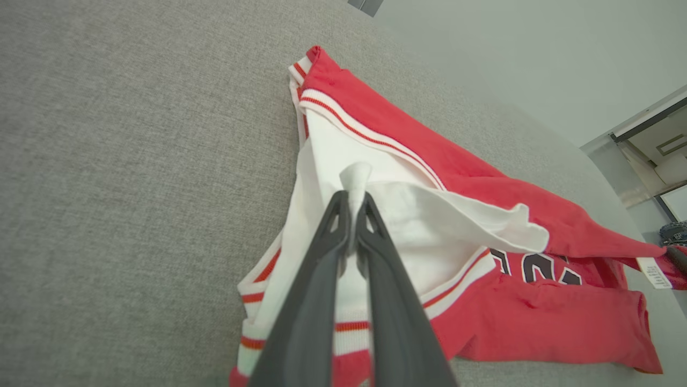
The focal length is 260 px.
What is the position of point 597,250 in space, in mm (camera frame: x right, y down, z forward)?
(236, 61, 234)

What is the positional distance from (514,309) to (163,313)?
21.2cm

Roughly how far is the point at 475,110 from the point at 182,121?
320 millimetres

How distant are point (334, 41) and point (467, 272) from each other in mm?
224

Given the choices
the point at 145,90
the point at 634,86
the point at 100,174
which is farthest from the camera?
the point at 634,86

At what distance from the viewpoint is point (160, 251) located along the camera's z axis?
0.363 ft

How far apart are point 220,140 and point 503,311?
0.209m

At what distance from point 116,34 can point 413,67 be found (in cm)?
27.1

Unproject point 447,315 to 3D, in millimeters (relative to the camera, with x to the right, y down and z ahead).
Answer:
(56, 71, 141)

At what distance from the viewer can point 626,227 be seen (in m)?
0.429

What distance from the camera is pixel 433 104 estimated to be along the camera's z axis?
27.6 centimetres

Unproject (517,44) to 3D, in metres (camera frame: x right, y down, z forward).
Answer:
(0.458, -0.371, 0.679)

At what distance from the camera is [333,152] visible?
0.481 feet

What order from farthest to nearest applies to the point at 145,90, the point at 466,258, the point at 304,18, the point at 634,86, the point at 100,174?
the point at 634,86 → the point at 304,18 → the point at 466,258 → the point at 145,90 → the point at 100,174

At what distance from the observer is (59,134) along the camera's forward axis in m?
0.110

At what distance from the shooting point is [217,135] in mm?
144

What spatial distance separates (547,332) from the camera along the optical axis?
0.184m

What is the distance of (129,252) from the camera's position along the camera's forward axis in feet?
0.346

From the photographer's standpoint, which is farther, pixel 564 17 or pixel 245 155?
pixel 564 17

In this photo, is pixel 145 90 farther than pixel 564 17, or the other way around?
pixel 564 17

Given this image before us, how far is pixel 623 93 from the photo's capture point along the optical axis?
785 mm

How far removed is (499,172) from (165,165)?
0.872 ft

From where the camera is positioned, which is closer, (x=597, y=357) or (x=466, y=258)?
(x=466, y=258)
